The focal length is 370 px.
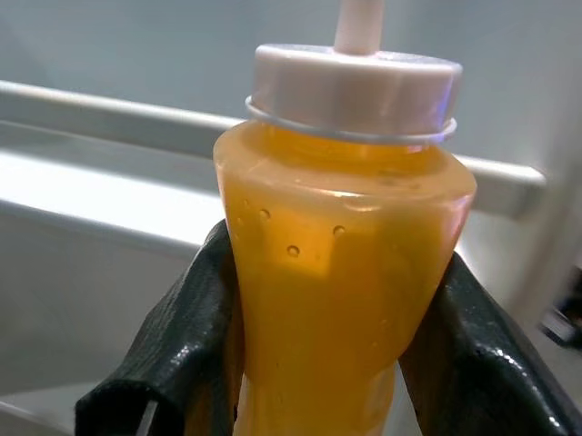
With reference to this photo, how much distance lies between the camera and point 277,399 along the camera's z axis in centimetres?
7.3

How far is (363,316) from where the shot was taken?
0.06 metres

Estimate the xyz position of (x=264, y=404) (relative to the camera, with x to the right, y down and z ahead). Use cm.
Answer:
(-0.5, 4.0, 7.6)

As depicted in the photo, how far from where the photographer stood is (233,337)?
63 mm

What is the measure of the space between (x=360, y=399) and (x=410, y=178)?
1.78 inches

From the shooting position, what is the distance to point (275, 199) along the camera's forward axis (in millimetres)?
56

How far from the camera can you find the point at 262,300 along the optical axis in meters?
0.06

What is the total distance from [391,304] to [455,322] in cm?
1.0

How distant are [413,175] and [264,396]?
0.172ft

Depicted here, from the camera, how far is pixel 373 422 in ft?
0.26

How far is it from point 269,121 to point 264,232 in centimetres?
1.9

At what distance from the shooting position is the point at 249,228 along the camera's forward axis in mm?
60

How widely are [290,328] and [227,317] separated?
11mm

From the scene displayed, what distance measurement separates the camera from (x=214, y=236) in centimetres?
7.5

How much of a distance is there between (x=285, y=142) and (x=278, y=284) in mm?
24

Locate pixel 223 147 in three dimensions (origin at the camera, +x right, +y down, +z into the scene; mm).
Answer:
(-12, -12, 67)

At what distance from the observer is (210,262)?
0.220ft

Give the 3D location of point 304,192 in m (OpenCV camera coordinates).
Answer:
(0.002, -0.003, 0.054)
